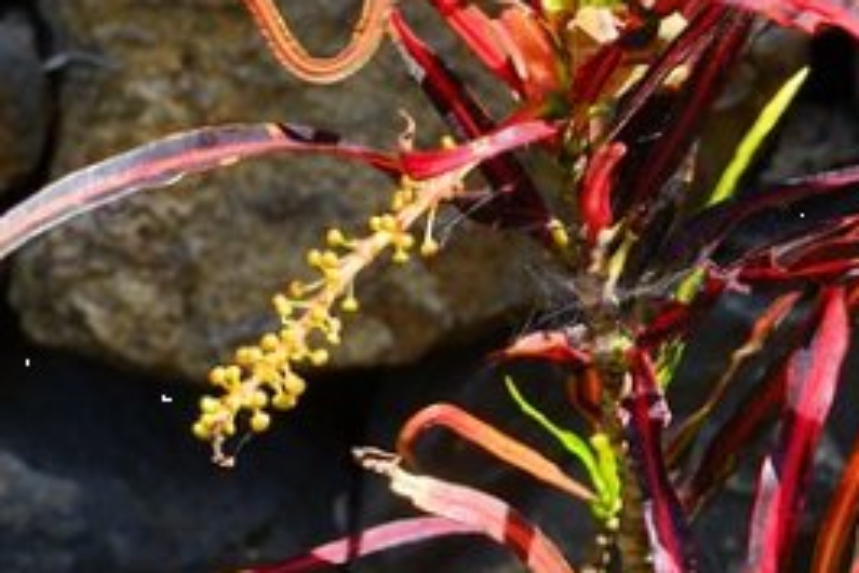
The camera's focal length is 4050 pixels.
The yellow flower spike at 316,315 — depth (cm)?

143.5

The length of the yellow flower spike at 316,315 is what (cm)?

12.8

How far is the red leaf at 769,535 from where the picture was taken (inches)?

61.6

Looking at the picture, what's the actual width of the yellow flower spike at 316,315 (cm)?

2.6

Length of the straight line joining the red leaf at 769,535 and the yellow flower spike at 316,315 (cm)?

22.6

